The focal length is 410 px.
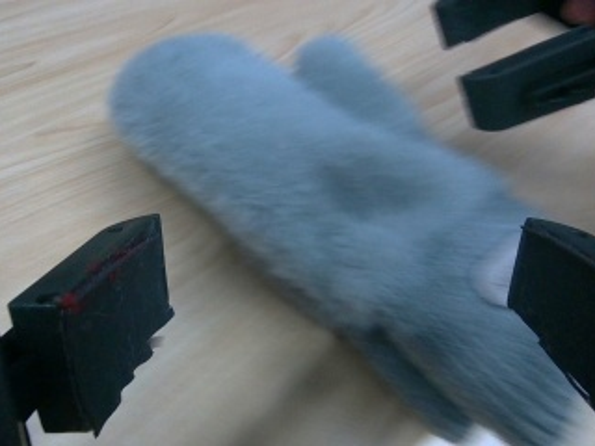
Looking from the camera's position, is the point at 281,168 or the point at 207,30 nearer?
the point at 281,168

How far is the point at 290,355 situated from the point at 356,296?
0.152ft

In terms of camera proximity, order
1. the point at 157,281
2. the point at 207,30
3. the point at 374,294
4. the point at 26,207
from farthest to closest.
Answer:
the point at 207,30 → the point at 26,207 → the point at 374,294 → the point at 157,281

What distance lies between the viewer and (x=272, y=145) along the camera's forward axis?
0.15 meters

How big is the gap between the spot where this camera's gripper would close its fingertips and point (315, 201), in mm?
36

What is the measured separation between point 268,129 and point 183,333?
8.9cm

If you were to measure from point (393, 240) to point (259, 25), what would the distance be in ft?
0.76

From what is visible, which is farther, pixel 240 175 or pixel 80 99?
pixel 80 99

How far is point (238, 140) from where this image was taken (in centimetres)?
15.0

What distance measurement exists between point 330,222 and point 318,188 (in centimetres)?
1.3

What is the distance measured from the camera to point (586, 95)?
0.13 meters

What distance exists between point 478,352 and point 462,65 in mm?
275

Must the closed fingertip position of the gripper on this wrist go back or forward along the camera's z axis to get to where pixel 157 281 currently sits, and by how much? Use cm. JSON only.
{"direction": "back", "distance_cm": 2.4}

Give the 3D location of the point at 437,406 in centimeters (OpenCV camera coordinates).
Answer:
(5.0, 6.5, 14.2)

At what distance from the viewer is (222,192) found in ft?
0.48

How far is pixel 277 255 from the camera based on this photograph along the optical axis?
0.480ft

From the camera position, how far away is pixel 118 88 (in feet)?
0.54

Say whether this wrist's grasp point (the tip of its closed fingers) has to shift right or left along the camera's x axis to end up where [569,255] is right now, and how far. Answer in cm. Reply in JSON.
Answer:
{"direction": "right", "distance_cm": 4.1}

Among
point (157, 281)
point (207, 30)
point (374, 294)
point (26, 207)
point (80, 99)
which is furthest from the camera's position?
point (207, 30)

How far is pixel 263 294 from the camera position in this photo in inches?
7.07

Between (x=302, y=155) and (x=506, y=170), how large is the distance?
168 mm

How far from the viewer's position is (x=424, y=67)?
30.6 cm

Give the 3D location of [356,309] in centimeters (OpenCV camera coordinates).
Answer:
(2.0, 3.0, 13.9)

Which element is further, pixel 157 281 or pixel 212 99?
pixel 212 99

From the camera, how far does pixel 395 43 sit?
0.32 metres

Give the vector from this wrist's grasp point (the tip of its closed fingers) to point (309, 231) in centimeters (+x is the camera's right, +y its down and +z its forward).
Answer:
(-0.6, -0.5, 3.1)

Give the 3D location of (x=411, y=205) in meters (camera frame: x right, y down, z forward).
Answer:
(0.043, -0.007, 0.151)
